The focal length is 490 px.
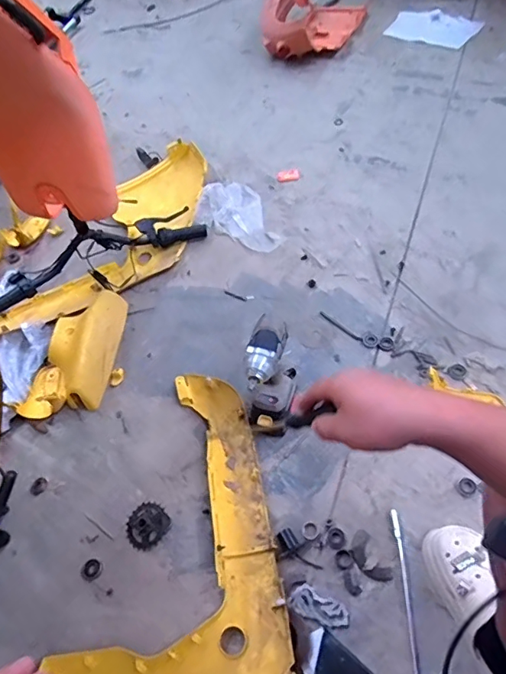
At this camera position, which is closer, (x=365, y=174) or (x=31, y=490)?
(x=31, y=490)

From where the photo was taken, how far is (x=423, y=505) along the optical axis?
919mm

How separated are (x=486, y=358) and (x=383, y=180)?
70.0 cm

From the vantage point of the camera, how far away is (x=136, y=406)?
1126mm

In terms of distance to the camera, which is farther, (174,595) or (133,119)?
(133,119)

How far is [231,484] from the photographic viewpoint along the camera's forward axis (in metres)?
0.968

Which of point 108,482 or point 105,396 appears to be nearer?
point 108,482

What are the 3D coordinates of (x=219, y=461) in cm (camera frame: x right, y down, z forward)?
(-6.8, 25.3, 99.3)

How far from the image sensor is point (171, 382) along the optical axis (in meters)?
1.148

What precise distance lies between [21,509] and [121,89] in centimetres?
185.3

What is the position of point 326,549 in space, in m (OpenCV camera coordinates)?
(0.134, 0.386, 0.884)

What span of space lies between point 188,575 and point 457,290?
0.910 metres

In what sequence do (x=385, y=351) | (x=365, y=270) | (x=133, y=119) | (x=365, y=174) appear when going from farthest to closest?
(x=133, y=119) > (x=365, y=174) > (x=365, y=270) > (x=385, y=351)

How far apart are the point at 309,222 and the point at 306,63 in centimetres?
108.3

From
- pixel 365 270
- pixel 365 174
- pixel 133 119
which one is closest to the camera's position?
pixel 365 270

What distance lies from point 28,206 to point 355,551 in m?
1.079

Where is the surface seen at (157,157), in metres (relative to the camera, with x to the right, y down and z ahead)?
(-0.342, -0.639, 1.736)

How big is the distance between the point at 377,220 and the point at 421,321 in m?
0.394

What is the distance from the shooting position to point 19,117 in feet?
3.186

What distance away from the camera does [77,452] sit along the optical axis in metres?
1.084

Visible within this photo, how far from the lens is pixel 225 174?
164.9 cm

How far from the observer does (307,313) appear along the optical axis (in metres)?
1.219

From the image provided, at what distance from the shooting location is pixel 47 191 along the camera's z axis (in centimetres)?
115.3
